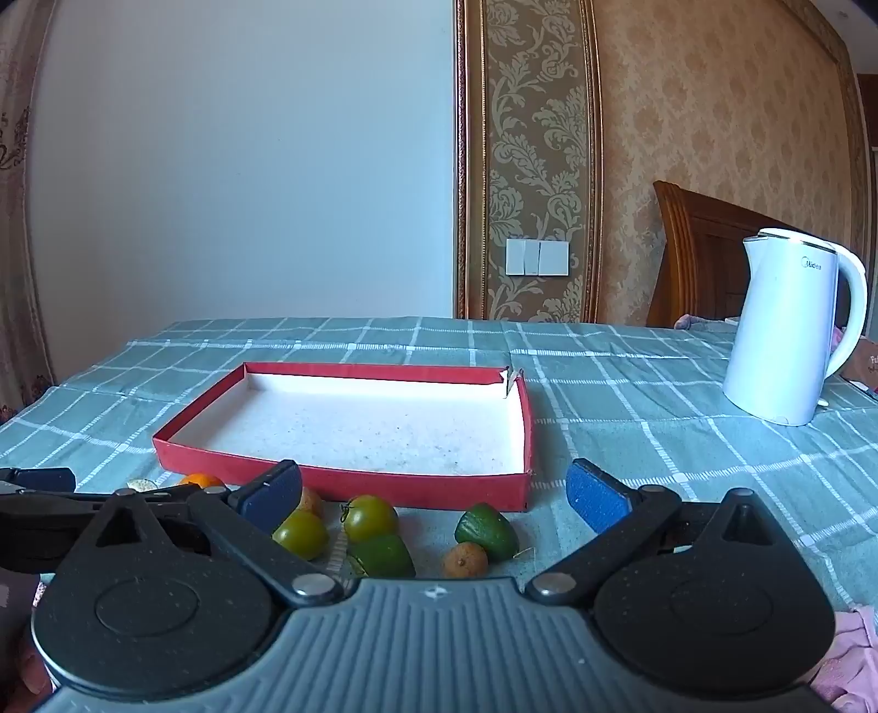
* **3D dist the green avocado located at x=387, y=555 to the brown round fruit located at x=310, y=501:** 7.8 centimetres
